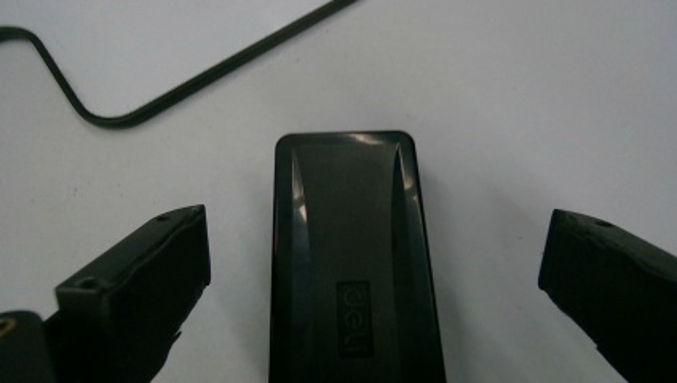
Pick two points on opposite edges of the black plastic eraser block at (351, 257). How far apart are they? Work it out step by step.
Actual size ≈ 4.7 cm
Edge pixels: (273, 257), (428, 257)
Apparent size = 428 − 273 = 155 px
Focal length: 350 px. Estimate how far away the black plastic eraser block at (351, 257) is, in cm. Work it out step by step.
Depth = focal length × actual size / apparent size = 350 × 4.7 / 155 = 10.6 cm
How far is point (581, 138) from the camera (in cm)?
15.6
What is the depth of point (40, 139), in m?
0.149
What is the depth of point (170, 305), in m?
0.070
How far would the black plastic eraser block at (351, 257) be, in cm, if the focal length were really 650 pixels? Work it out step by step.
Depth = focal length × actual size / apparent size = 650 × 4.7 / 155 = 19.7 cm
